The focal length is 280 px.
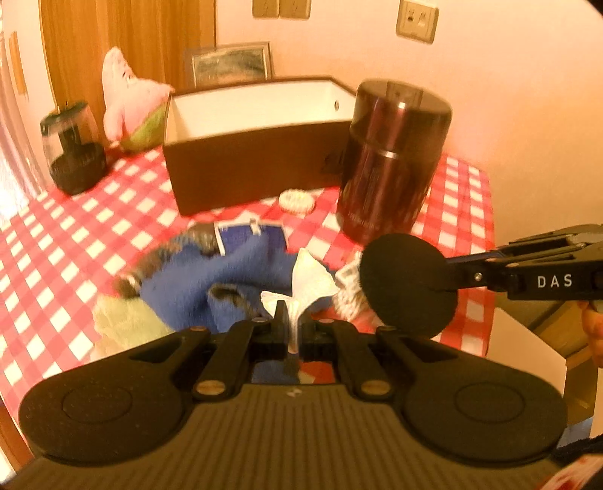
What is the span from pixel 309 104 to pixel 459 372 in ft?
2.000

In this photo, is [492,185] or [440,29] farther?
[492,185]

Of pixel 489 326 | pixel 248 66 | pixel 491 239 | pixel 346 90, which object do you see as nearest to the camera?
pixel 489 326

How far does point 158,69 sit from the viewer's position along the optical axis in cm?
56.3

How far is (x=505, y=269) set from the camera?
0.122 metres

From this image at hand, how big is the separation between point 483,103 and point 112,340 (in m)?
0.753

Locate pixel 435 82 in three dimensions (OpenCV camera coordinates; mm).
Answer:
(309, -341, 489)

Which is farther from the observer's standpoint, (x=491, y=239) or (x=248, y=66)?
(x=248, y=66)

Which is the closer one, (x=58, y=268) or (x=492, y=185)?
(x=58, y=268)

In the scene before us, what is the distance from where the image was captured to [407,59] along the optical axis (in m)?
0.488

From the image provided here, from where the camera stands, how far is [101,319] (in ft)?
0.727

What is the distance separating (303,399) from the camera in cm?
5.6

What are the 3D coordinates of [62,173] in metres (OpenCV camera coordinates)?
(-0.420, -0.117, 0.373)

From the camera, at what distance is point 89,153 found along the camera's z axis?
40.6 centimetres

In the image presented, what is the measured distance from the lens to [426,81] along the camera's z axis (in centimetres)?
50.0

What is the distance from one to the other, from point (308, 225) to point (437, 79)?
45.1cm

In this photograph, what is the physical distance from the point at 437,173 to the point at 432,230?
182mm

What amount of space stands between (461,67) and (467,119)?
0.120m

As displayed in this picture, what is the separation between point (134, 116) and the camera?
1.454 ft

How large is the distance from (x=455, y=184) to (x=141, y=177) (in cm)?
59.5

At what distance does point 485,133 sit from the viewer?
0.494 m

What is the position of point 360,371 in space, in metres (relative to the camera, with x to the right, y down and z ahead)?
(0.018, 0.035, 0.066)

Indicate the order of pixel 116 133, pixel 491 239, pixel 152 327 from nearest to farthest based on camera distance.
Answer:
pixel 152 327 < pixel 491 239 < pixel 116 133
